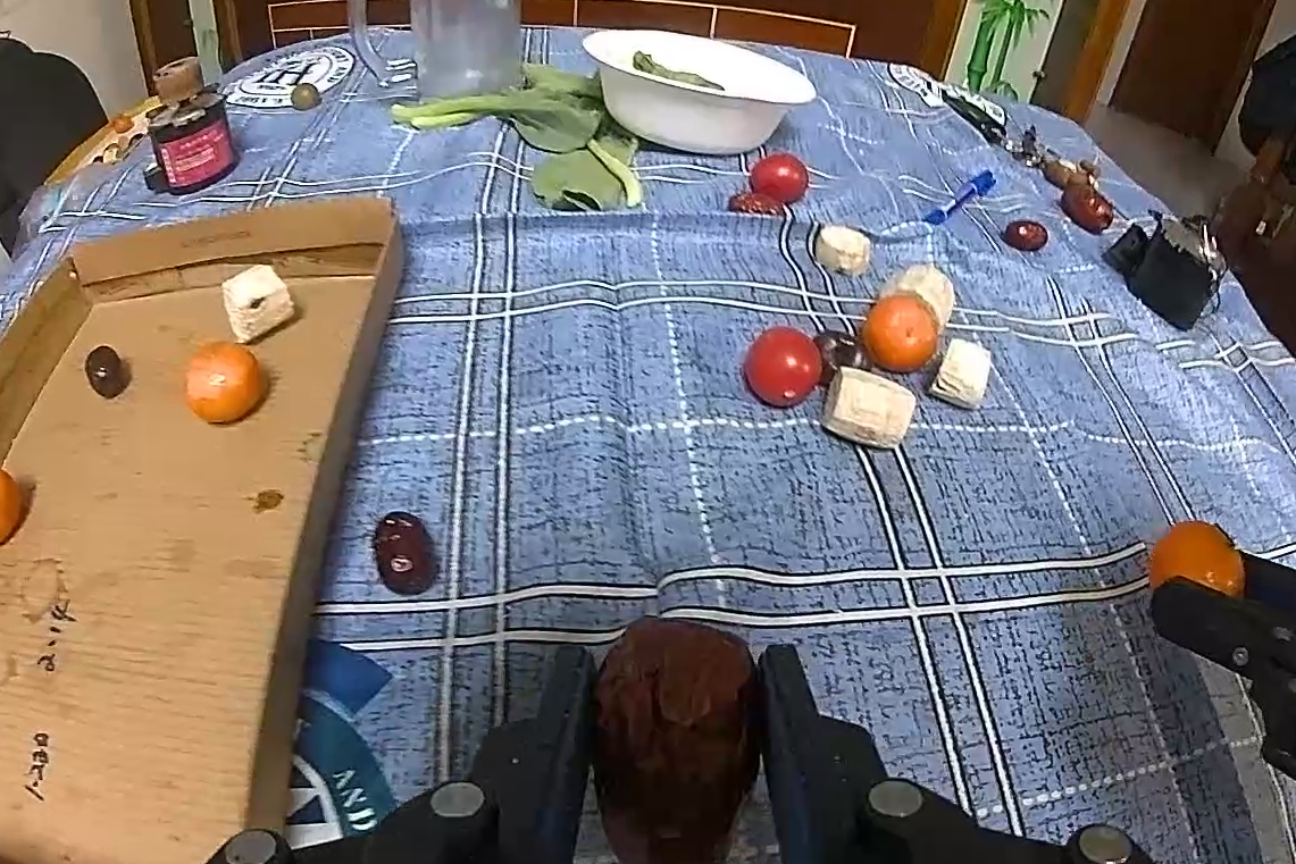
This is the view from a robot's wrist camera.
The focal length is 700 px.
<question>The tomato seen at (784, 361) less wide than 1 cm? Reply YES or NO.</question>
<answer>NO</answer>
